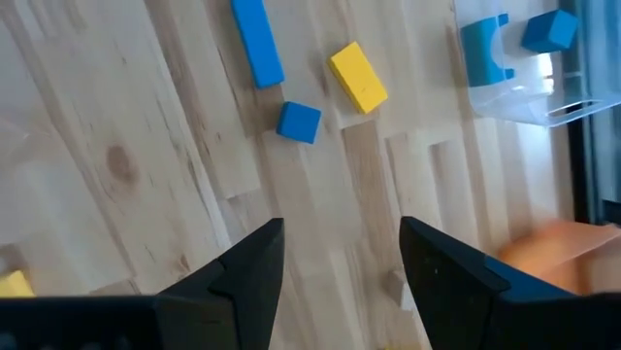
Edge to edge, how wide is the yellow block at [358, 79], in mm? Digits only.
32
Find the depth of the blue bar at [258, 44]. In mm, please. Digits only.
265
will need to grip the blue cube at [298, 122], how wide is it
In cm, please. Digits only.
3.5
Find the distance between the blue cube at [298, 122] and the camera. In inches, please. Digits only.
10.7
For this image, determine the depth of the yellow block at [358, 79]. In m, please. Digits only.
0.290
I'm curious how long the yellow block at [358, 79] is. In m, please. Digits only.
0.061
